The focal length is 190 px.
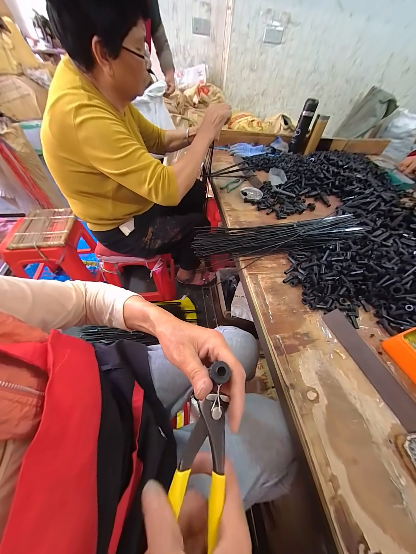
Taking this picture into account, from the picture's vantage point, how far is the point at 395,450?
0.963ft

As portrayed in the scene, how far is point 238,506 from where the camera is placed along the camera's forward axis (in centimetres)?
15.2

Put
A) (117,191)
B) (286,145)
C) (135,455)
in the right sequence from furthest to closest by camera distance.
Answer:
(286,145), (117,191), (135,455)

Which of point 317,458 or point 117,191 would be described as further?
point 117,191

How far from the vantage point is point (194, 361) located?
0.199 meters

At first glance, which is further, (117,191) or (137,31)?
(117,191)

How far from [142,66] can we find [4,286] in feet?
2.221

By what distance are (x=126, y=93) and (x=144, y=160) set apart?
0.720ft

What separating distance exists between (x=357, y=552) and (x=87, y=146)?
0.904m

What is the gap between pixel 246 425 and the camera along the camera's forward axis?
0.356 m

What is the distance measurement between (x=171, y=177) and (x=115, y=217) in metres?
0.311

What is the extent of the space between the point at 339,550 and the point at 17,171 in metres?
2.038

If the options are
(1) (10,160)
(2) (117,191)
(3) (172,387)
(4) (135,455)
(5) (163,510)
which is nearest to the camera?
(5) (163,510)

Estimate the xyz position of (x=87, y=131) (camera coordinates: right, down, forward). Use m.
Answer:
(-0.311, -0.376, 0.485)

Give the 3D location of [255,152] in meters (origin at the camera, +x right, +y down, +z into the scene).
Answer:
(0.246, -0.648, 0.974)

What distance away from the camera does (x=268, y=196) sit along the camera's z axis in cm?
73.3

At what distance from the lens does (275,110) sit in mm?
2072

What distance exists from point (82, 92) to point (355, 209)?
35.95 inches

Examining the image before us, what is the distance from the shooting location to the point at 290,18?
1558 millimetres

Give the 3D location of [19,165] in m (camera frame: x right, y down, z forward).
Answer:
(-1.252, -0.742, 1.248)

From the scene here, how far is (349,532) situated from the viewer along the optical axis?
239 mm

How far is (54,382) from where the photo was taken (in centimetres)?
18.8

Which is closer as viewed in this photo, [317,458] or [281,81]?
[317,458]
